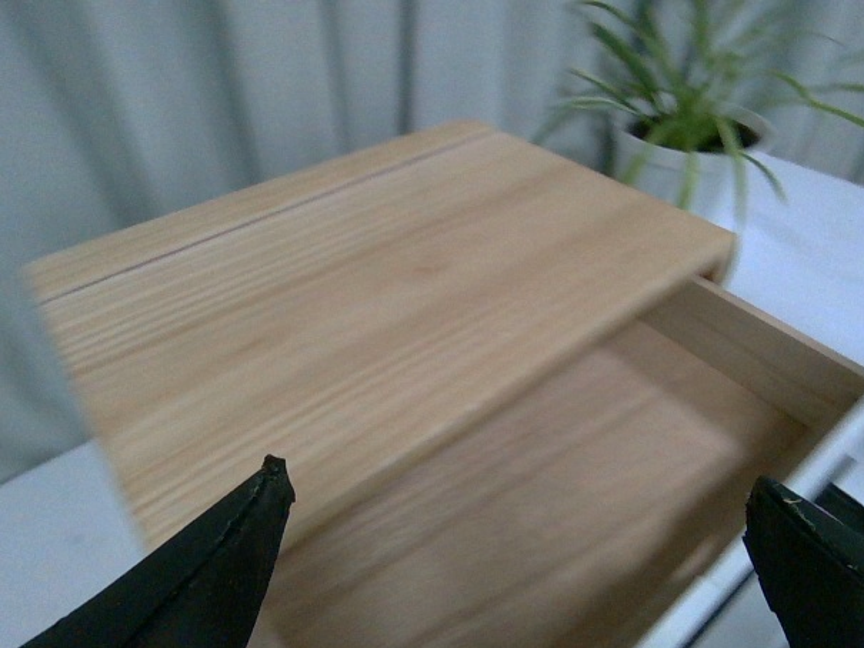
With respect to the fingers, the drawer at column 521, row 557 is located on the right.
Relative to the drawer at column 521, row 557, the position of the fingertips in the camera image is higher.
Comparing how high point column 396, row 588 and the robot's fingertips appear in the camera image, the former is lower.
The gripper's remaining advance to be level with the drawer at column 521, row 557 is 4.7 inches.
